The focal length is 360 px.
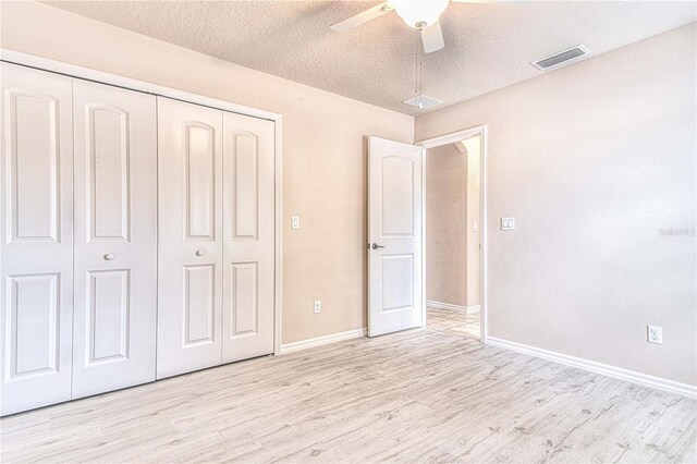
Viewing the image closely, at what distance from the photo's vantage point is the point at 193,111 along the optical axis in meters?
2.70

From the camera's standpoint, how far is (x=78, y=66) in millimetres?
2252

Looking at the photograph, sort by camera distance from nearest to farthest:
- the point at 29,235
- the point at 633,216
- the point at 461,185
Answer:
1. the point at 29,235
2. the point at 633,216
3. the point at 461,185

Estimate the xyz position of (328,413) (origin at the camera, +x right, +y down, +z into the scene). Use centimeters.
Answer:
(-12, 106, 213)

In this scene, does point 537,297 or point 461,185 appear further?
point 461,185

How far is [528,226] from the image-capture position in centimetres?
317

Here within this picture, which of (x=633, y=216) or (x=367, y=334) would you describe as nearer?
(x=633, y=216)

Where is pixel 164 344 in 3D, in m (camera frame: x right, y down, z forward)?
(-1.30, 0.80, 2.57)

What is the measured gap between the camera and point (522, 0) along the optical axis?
1.66 metres

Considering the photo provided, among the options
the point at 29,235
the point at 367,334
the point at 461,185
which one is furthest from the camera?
the point at 461,185

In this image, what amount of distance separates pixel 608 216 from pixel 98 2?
3679mm

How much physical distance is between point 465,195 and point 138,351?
4116 millimetres

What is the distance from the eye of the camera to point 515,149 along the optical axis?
10.7 ft

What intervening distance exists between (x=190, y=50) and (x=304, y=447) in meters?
2.76

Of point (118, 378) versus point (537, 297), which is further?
point (537, 297)

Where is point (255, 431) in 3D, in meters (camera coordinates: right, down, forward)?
(-0.49, 1.06, 1.93)

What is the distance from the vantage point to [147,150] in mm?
2488

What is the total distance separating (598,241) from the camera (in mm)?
2748

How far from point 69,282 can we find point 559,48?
3644mm

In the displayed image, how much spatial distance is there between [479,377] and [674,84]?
7.85ft

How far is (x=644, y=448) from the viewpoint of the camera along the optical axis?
1.79 meters

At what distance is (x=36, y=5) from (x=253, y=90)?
138 cm

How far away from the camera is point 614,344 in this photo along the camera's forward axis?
105 inches
